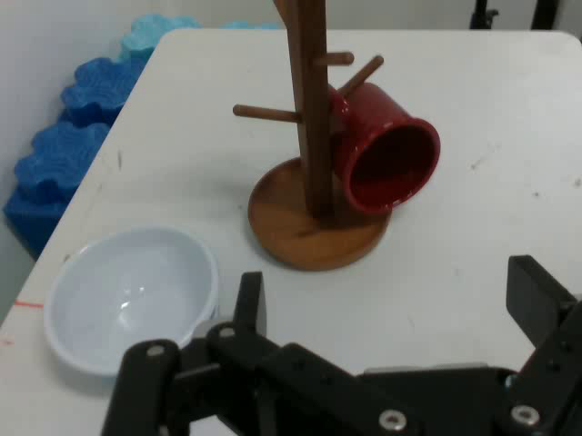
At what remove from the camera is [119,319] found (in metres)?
0.486

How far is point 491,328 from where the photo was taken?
0.481 meters

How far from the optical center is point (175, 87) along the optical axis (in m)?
0.741

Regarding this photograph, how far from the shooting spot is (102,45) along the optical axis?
0.921 m

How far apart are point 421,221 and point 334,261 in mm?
106

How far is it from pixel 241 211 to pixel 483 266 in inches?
9.83

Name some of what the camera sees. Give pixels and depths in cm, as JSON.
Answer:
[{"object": "bowl", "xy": [127, 294], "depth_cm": 49.6}, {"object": "tree", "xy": [310, 127], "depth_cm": 46.7}, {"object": "red mug", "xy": [386, 158], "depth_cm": 55.1}]

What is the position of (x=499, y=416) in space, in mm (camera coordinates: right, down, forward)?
(35, 34, 93)

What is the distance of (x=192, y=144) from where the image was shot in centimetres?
66.6

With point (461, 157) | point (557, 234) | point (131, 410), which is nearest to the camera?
point (131, 410)

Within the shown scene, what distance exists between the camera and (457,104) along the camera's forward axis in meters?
0.678

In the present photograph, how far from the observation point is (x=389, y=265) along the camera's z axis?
0.529 m

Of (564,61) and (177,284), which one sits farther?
(564,61)

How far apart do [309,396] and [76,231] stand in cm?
53.6

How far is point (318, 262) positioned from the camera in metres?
0.524

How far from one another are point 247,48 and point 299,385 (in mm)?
735

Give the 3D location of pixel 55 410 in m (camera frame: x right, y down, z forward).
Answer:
(-0.195, 0.160, 0.460)

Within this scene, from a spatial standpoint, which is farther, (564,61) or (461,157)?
(564,61)
